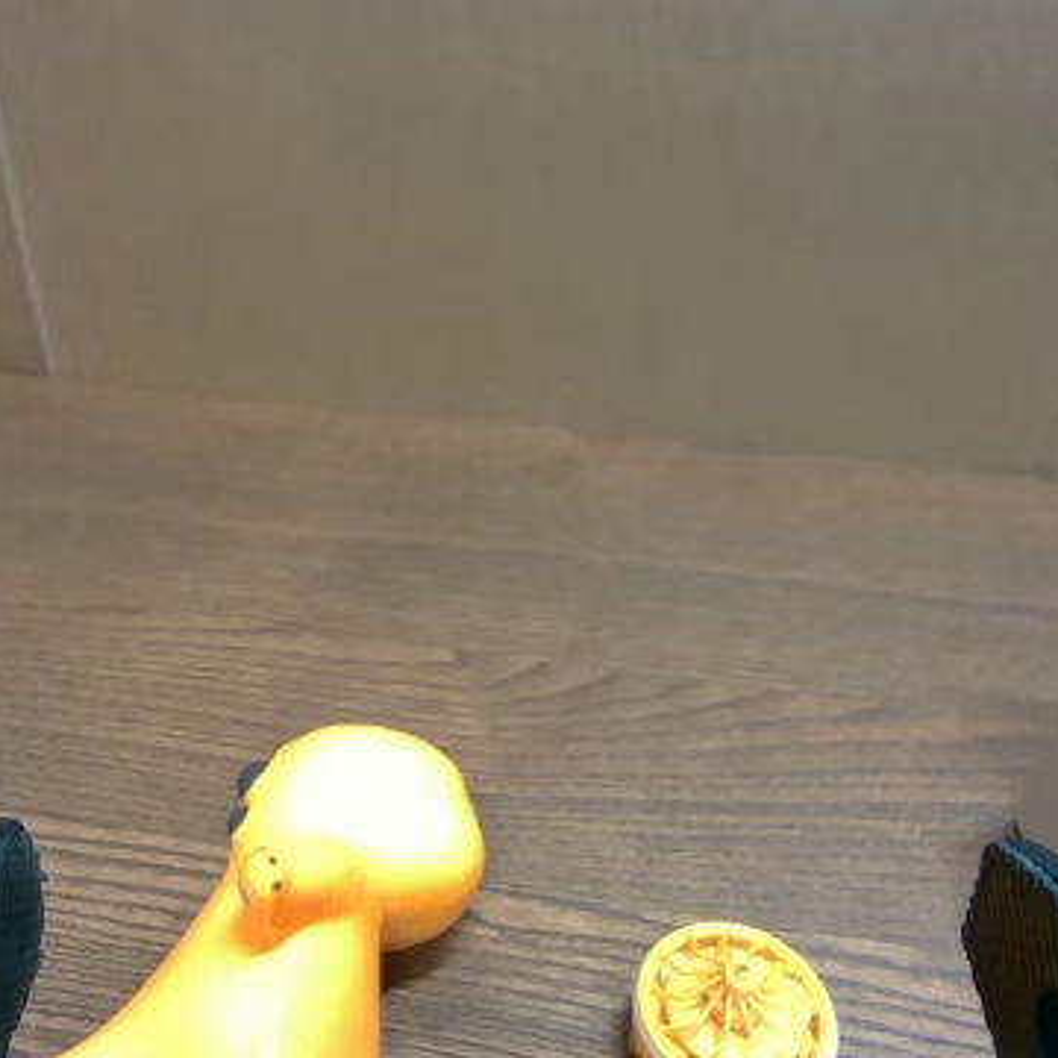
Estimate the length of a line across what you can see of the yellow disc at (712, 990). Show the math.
True size ~ 5.0 cm
Edge pixels: (636, 990), (824, 990)
Apparent size = 824 - 636 = 188 px
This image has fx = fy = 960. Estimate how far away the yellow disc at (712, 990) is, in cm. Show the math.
Depth = focal length * true size / apparent size = 960 * 5.0 / 188 = 25.5 cm
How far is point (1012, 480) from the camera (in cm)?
58.2
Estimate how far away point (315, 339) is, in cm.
61.9
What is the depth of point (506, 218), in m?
0.56
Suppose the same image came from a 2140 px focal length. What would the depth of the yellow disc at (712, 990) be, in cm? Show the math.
Depth = focal length * true size / apparent size = 2140 * 5.0 / 188 = 56.9 cm
